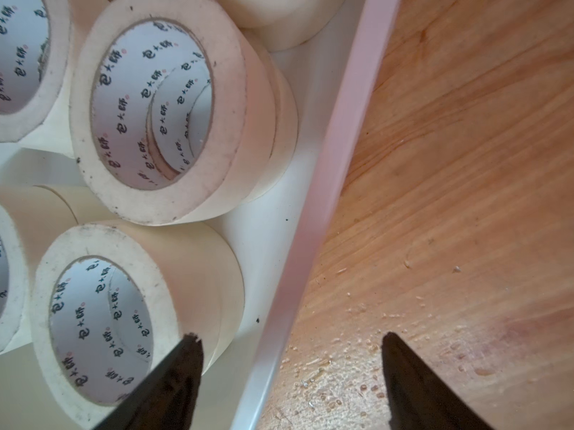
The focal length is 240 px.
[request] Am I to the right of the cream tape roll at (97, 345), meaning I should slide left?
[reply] yes
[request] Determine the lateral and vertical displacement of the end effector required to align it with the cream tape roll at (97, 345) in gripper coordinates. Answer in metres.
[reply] left 0.122, then down 0.050
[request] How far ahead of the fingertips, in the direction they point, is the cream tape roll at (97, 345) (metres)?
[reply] 0.037
